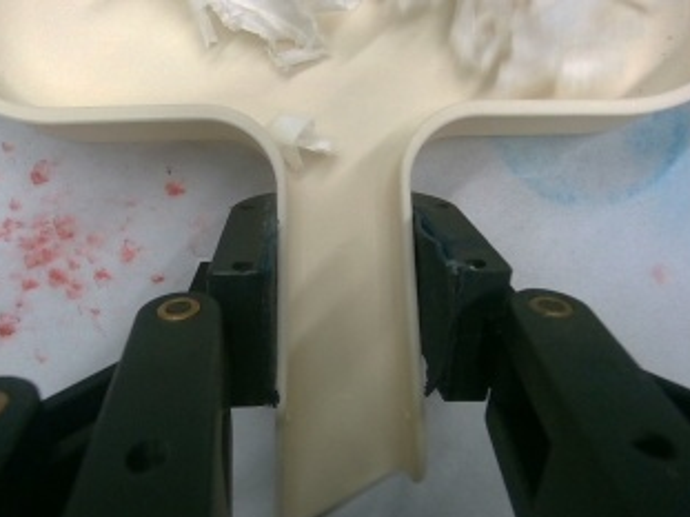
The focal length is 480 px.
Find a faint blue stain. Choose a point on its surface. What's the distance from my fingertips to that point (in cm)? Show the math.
Where the fingertips would meet: at (336, 245), depth ≈ 10.8 cm
Faint blue stain: at (580, 169), depth ≈ 11.2 cm
Ahead = object depth − fingertip depth = 11.2 − 10.8 = 0.4 cm
Right of the fingertips ≈ 5.7 cm
Down from the fingertips ≈ -1.8 cm
Distance = √(ahead² + right² + down²) = √(0.4² + 5.7² + (-1.8)²) = 6.0 cm
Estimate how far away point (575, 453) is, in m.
0.051
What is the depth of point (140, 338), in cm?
6.2
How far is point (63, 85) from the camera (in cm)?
10.4
